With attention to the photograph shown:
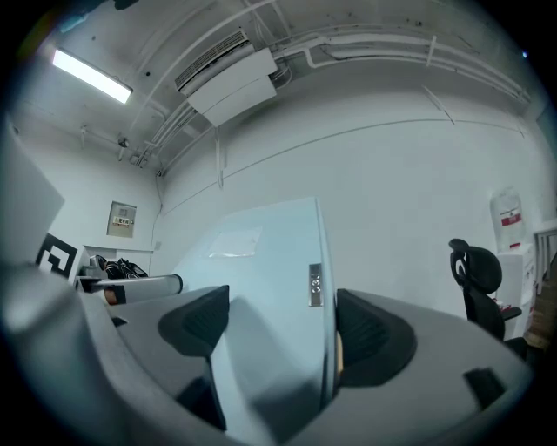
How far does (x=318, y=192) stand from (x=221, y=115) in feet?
4.963

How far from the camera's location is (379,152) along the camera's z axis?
815mm

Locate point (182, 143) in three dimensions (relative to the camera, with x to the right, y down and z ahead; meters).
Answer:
(-1.708, -1.389, 1.775)

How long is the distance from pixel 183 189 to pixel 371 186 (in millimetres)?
2389

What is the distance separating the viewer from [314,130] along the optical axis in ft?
3.519

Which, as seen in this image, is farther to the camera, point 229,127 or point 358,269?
point 229,127

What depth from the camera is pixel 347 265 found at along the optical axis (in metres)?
0.780

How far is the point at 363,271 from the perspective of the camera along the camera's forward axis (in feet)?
2.403

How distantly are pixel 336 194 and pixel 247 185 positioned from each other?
81.8 cm

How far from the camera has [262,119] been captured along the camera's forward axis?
1395mm

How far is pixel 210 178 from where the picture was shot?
1.512 m

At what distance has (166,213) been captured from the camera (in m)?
1.894

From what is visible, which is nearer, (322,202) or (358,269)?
(358,269)

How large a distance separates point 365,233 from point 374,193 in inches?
11.27

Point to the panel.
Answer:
[262,288]

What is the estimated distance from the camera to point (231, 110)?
4.046 feet

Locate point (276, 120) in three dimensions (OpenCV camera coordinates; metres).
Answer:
(-0.044, -1.183, 1.297)

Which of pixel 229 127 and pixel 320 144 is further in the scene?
pixel 229 127
